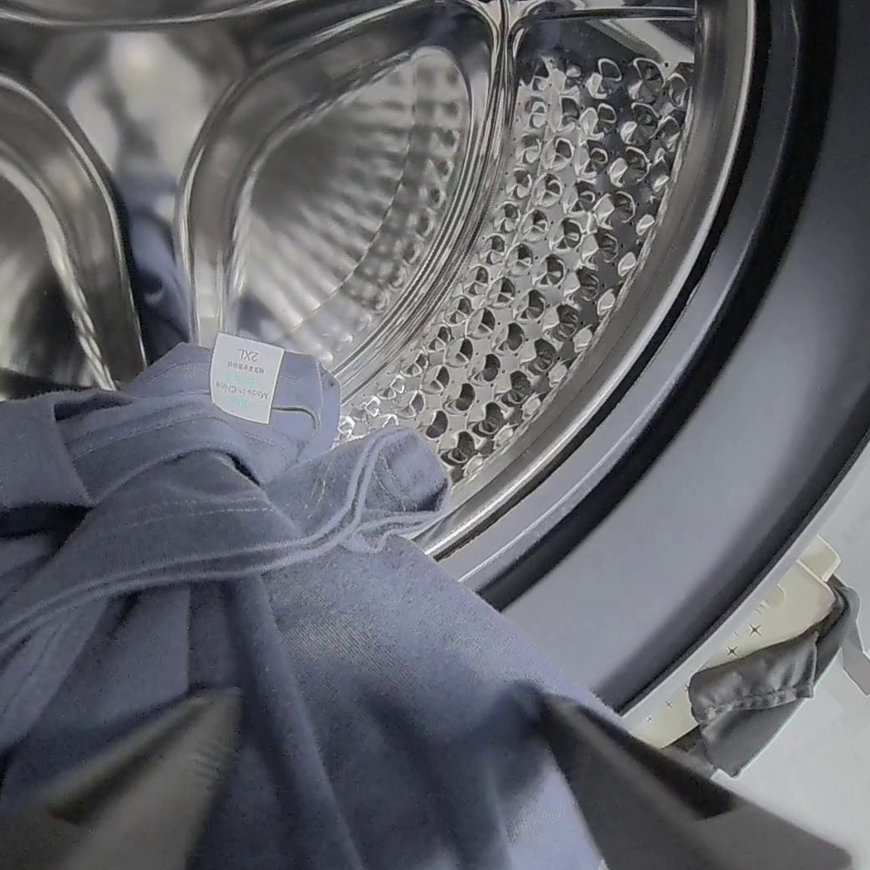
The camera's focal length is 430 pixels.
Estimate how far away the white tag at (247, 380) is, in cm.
17.3
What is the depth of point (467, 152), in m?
0.285
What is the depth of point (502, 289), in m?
0.290
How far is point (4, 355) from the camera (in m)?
0.201
